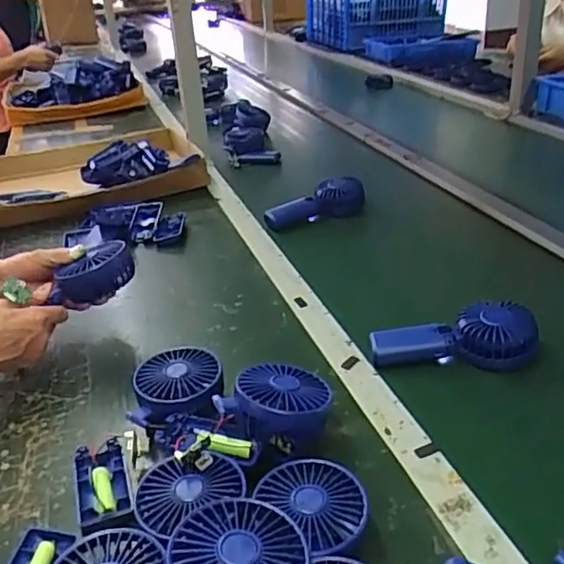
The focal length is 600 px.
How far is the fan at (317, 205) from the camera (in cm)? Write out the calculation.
Opposite edges: (263, 214), (364, 193)
True size ≈ 18.5 cm
Apparent size = √((364 − 263)² + (214 − 193)²) = 103 px
Depth = focal length × true size ÷ apparent size = 600 × 18.5 ÷ 103 = 107.8 cm
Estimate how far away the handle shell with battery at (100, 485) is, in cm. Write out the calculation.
Opposite edges: (109, 438), (123, 526)
True size ≈ 7.9 cm
Apparent size = √((123 − 109)² + (526 − 438)²) = 89 px
Depth = focal length × true size ÷ apparent size = 600 × 7.9 ÷ 89 = 53.3 cm
